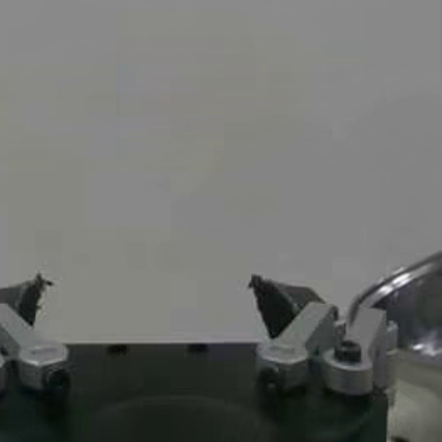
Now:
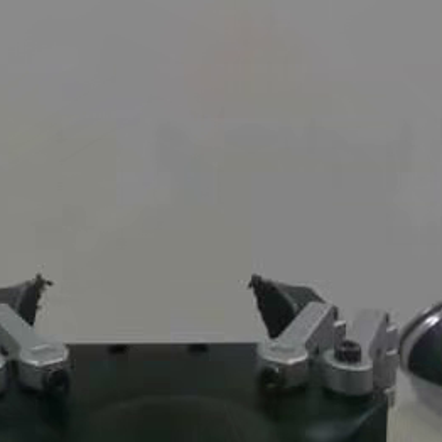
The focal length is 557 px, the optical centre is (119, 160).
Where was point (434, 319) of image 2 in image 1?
[387, 289]
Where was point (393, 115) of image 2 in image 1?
[361, 94]
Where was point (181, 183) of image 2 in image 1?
[153, 155]
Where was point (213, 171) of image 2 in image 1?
[185, 144]
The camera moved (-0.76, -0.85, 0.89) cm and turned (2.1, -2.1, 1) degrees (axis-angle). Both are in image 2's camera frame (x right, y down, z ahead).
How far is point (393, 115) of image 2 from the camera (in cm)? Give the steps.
In image 1: (361, 94)
Lens distortion: small
Without the rotation = (361, 94) rotated by (-2.1, 2.1, -1) degrees = (384, 109)
Parallax in x = 384 - 393 = -9 px, too small to triangulate
Depth by eye ≈ 63.8 cm
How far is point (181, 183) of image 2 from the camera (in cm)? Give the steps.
In image 1: (153, 155)
Lens distortion: small
Without the rotation = (153, 155) rotated by (-2.1, 2.1, -1) degrees = (174, 175)
Parallax in y = 175 - 183 = -8 px, too small to triangulate
Depth by eye ≈ 62.8 cm
